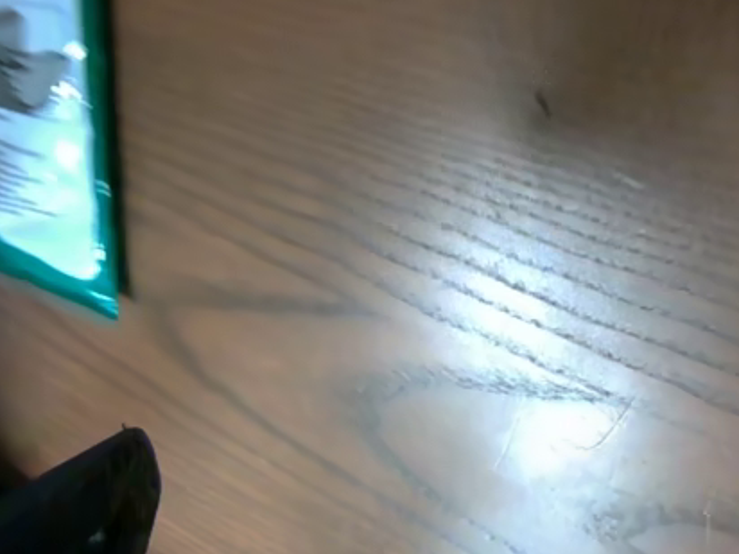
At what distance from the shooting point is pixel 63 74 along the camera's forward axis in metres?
0.213

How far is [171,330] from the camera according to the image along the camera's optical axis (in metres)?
0.252

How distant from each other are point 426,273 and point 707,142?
8.8 centimetres

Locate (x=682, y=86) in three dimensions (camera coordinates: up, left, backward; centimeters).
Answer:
(4.6, -7.5, -13.0)

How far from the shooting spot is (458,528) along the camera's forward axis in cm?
21.1

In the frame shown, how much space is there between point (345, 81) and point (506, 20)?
2.04 inches

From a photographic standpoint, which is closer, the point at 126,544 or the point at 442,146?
the point at 126,544

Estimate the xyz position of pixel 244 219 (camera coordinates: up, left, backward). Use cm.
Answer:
(2.0, 4.3, -21.2)

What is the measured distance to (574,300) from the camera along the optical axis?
16.1 cm

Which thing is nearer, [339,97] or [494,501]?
[339,97]

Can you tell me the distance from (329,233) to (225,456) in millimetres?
124

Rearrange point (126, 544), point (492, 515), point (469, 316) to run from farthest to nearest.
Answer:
point (492, 515) > point (469, 316) > point (126, 544)

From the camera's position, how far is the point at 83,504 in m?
0.083

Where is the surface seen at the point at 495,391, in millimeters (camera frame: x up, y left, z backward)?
(-37, -41, -184)

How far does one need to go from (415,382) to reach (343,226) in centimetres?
5.8

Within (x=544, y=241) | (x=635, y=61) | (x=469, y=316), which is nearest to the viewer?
(x=635, y=61)

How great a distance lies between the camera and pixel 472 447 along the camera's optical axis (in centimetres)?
19.6

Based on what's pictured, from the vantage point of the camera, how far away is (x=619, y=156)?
14.2cm

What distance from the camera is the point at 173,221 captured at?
23.0cm

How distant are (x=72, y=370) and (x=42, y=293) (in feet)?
0.130

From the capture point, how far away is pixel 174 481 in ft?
0.946

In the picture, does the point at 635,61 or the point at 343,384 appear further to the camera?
the point at 343,384

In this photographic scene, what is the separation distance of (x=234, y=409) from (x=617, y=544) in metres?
0.155
